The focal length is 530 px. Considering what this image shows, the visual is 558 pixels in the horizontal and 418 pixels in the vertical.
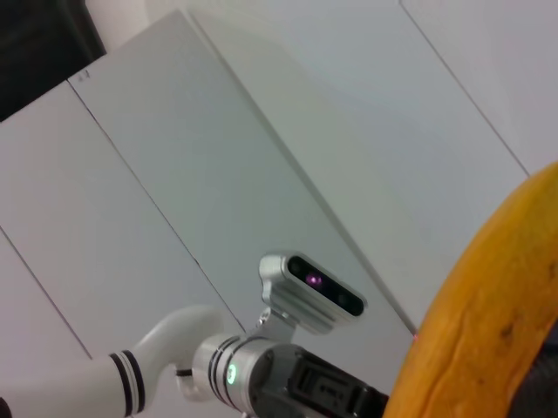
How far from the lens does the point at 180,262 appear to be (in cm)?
134.1

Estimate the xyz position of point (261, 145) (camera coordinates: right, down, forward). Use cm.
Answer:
(-6.0, -16.9, 136.5)

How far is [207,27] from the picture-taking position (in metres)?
1.297

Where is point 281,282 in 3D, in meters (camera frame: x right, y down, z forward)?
(-0.003, 0.058, 0.421)

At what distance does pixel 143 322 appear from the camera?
4.355 feet

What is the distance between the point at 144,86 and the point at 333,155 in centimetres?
59.0

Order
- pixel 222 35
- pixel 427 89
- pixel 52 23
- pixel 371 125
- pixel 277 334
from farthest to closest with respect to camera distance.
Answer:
pixel 52 23 > pixel 222 35 > pixel 371 125 > pixel 427 89 > pixel 277 334

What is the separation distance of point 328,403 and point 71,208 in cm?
117.8

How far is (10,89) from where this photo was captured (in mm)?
3795

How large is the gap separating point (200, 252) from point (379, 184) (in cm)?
56.5

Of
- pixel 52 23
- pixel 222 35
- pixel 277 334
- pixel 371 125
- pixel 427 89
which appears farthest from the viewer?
pixel 52 23

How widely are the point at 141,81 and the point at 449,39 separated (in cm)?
99.4

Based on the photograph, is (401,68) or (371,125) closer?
(401,68)

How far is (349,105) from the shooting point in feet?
2.873

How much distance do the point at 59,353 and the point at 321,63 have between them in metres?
0.965

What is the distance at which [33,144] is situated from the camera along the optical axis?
53.42 inches

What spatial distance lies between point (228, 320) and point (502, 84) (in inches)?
37.80

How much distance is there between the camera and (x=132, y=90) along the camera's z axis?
1.378m

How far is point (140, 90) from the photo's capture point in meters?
1.378

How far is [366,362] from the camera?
4.373ft

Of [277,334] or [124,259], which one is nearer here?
[277,334]

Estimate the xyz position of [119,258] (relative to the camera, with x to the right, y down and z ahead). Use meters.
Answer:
(-0.417, 0.120, 1.338)

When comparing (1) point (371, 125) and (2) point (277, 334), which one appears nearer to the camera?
(2) point (277, 334)
